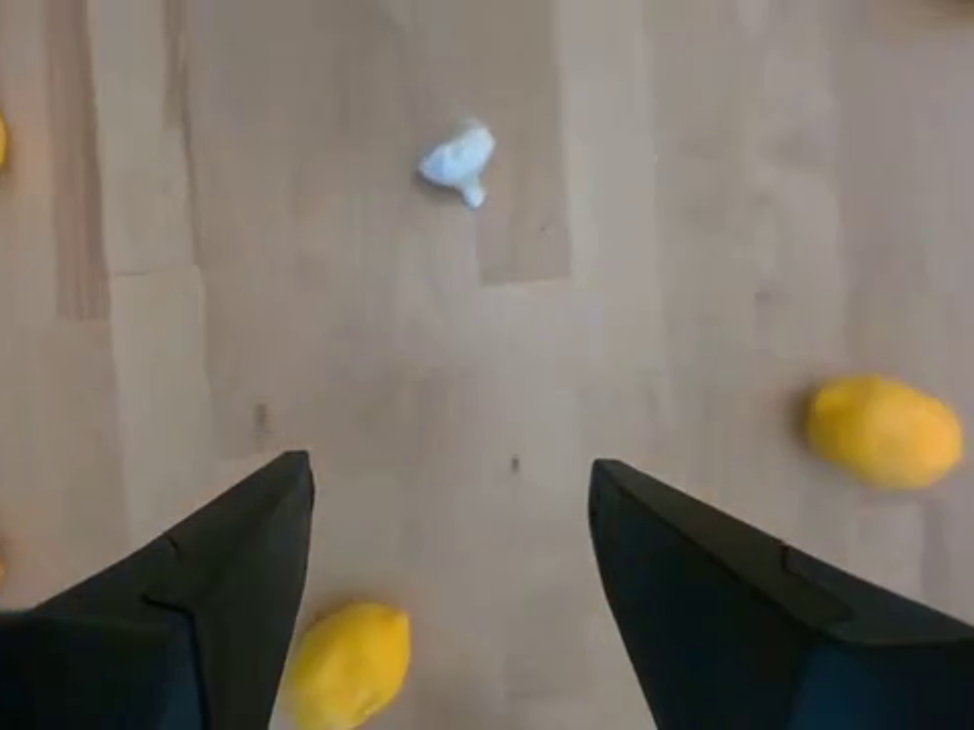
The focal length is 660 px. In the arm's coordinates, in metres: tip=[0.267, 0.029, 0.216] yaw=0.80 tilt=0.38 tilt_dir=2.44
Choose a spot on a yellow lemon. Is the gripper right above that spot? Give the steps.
Yellow lemon: pixel (883, 426)
Where the gripper would land: (432, 412)
Gap right in the picture ≈ 0.202 m
Gap up in the picture ≈ -0.004 m
Picture right, in the arm's axes = (cos(yaw), sin(yaw)) = (cos(0.80), sin(0.80)) = (0.697, 0.717)
Picture up, in the arm's axes = (-sin(yaw), cos(yaw)) = (-0.717, 0.697)
Move = gap right * picture right + gap up * picture up = 0.202 * (0.697, 0.717) + (-0.004) * (-0.717, 0.697) = (0.144, 0.142) m
Target = tip + move = (0.267, 0.029) + (0.144, 0.142) = (0.411, 0.171) m
Length of the move = sqrt(0.144^2 + 0.142^2) = 0.202 m
Lined up (within 0.02 m)? 0.202 >= 0.02, so no
